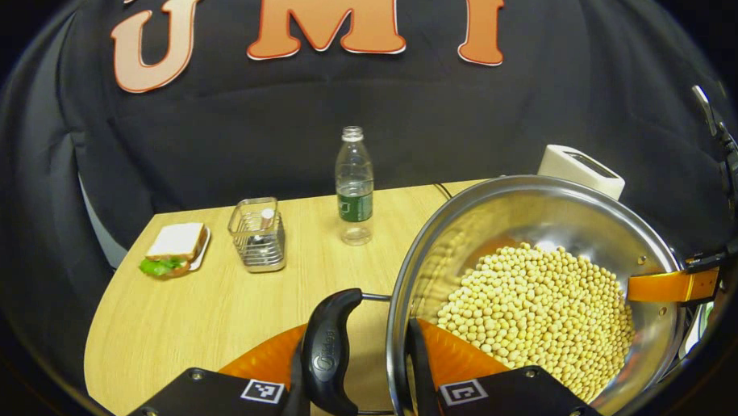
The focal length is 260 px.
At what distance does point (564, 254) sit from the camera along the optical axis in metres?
0.194

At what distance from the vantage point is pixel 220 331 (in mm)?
227

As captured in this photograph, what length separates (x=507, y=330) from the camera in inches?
5.89

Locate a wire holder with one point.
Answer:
(257, 234)

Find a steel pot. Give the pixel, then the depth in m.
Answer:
(531, 212), 0.194 m

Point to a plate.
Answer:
(199, 257)

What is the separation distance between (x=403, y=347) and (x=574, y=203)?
0.205 meters

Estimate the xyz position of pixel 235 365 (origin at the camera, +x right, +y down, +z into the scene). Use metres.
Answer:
(-0.051, 0.071, 0.072)

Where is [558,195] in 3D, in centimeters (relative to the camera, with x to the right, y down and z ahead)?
(16.7, -1.1, 18.0)

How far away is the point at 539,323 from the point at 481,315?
55 mm

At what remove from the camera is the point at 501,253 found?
20.1cm

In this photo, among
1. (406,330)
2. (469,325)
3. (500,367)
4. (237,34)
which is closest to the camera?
(500,367)

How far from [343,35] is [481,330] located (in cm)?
52.8

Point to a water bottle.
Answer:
[353,185]

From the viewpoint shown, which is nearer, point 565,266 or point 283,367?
point 283,367

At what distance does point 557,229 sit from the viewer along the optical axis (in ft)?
0.654

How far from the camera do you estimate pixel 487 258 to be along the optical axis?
0.197 meters

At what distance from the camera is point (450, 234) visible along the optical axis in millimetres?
168

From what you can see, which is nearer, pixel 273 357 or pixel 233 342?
pixel 273 357

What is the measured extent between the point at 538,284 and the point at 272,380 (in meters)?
0.213

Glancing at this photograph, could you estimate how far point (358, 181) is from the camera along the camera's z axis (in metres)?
0.326
